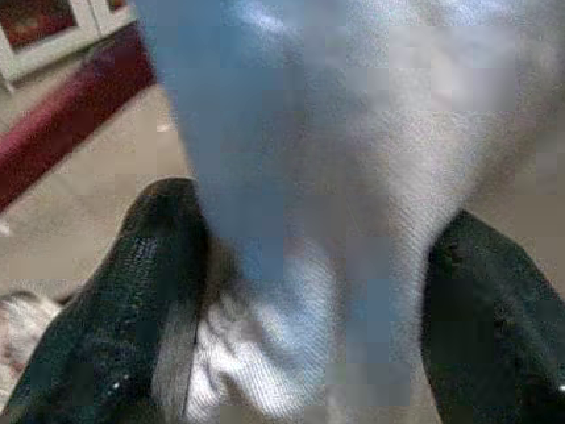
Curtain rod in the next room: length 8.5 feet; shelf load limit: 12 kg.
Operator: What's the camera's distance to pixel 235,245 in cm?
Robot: approx. 7.8 centimetres
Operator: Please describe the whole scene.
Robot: Two dark gripper fingers are close to a pale piece of fabric that hangs down through the middle of the view. A dark red bar slants across the left side, and a light floor is visible behind. The picture is blurry, with something white-framed in the top left corner.
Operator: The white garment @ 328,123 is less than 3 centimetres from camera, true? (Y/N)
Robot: N
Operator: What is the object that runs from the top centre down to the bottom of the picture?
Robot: It is a pale piece of fabric with a fine ribbed texture.
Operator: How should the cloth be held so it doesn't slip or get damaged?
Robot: Grip a thick fold firmly but gently.
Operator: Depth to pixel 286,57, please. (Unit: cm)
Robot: approx. 6.1 centimetres
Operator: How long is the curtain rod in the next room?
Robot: The curtain rod is 8.5 feet long.
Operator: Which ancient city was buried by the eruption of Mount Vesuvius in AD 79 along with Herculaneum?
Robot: Pompeii was buried by that eruption along with Herculaneum.
